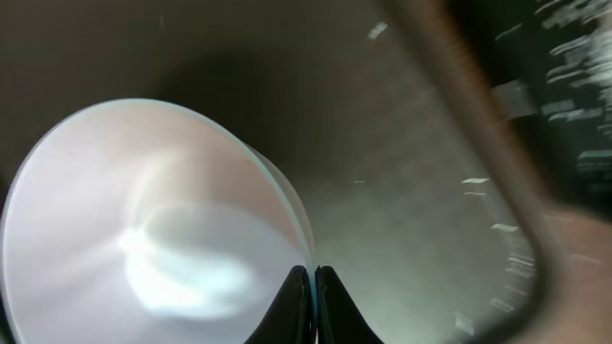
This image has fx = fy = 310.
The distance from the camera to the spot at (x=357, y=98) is 210 millimetres.
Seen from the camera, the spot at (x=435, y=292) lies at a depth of 205 millimetres.
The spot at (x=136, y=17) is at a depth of 210 millimetres.
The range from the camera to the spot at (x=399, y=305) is 204 millimetres.
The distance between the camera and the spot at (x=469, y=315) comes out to 205 millimetres.
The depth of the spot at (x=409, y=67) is 210 millimetres.
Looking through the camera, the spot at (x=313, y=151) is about 208 millimetres away.
